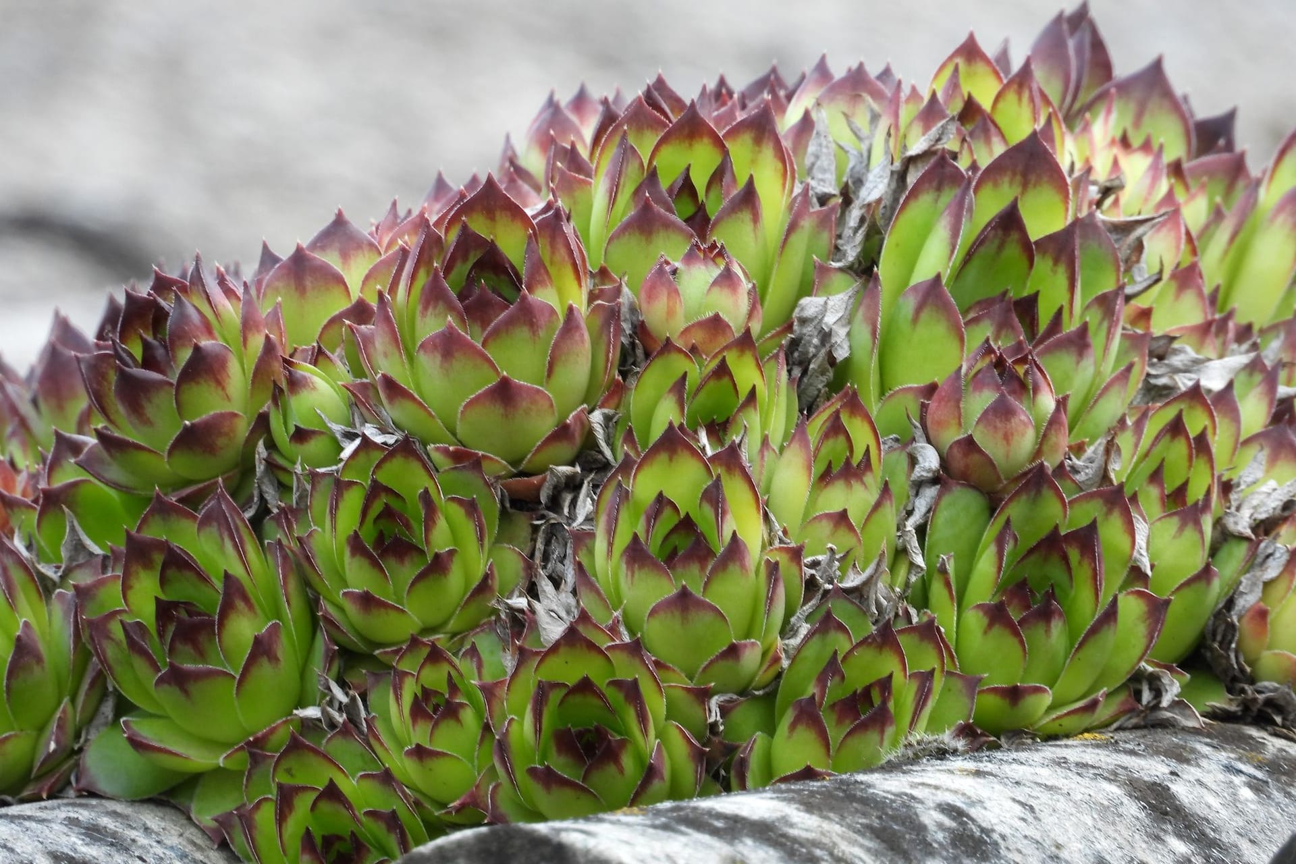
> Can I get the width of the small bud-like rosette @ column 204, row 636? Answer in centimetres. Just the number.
4.0
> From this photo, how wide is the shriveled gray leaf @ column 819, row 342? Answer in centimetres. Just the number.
1.0
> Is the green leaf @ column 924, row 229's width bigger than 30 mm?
no
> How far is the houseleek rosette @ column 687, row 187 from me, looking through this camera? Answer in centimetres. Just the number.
31.5
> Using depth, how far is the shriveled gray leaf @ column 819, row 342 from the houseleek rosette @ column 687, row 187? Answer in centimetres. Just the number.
3.4
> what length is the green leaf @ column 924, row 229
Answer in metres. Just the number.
0.027
